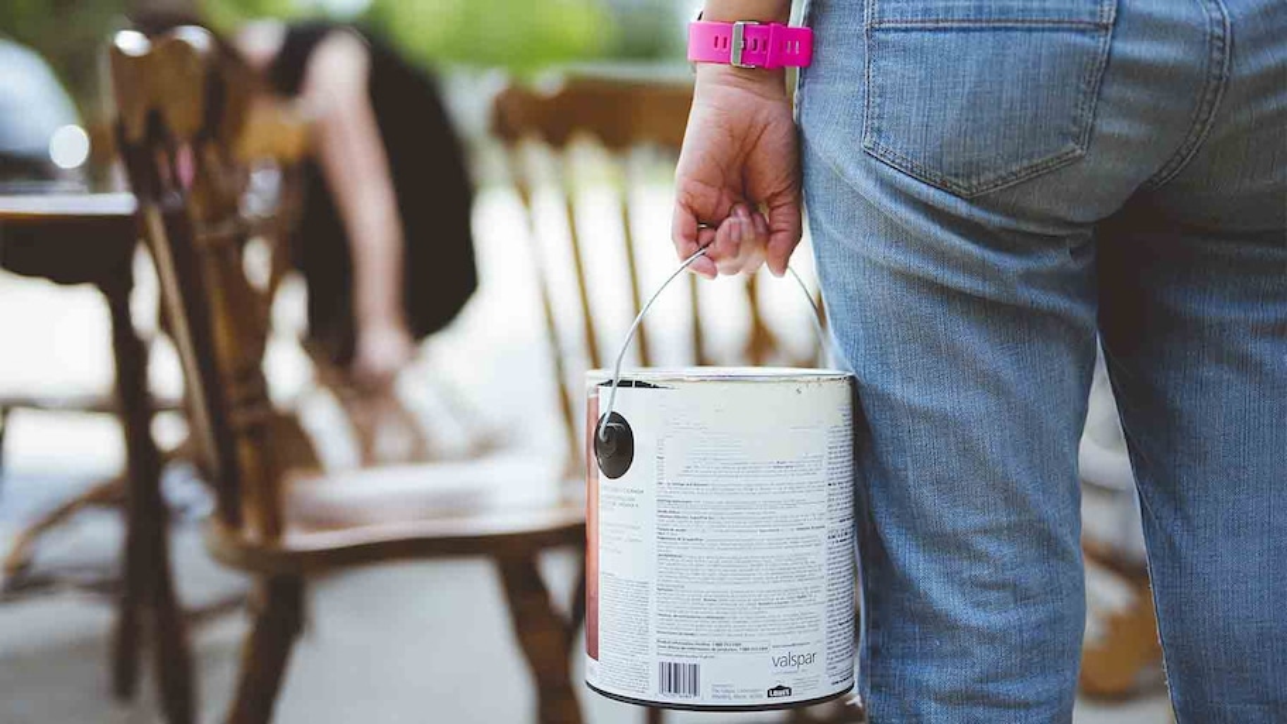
How much distance separates the camera from the paint can at [721, 538]? [m] Reply in plain English. -> The paint can at [721, 538] is at a depth of 1.22m.
How much more depth does the chair seat at [415, 514] have than the point at [733, 47]? [m] Reply in plain English. -> Depth-wise, the chair seat at [415, 514] exceeds the point at [733, 47] by 0.52m.
Depth reading at the point at [827, 216]? [m] Reply in plain English. -> The distance between the camera and the point at [827, 216] comes out to 1.22m.
Checking: how far is the point at [978, 618] from my camera right now? [m] Reply in plain English. -> The picture puts the point at [978, 618] at a depth of 1.20m.
Would you say the point at [1020, 384] sits under 0.5m away from the camera? -> No
How far is the point at [733, 47] away from the chair seat at [415, 514]? [m] Reply in plain English. -> In the real scene, the point at [733, 47] and the chair seat at [415, 514] are separated by 0.68m, point to point.
